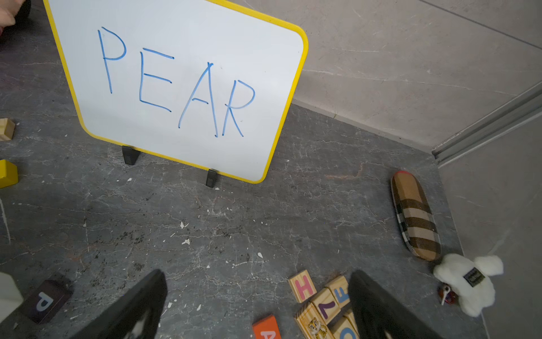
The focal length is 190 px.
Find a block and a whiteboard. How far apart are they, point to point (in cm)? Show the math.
Block: pixel (266, 327), depth ≈ 24.1 cm
Whiteboard: pixel (176, 88), depth ≈ 25.1 cm
Offset across the image ≈ 31.1 cm
Depth offset = 25.1 - 24.1 = 1.0 cm
Distance = √(offset across the image² + depth offset²) = √(31.1² + 1.0²) = 31.1 cm
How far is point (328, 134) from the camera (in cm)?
44.3
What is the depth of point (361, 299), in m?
0.084
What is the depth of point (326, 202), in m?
0.359
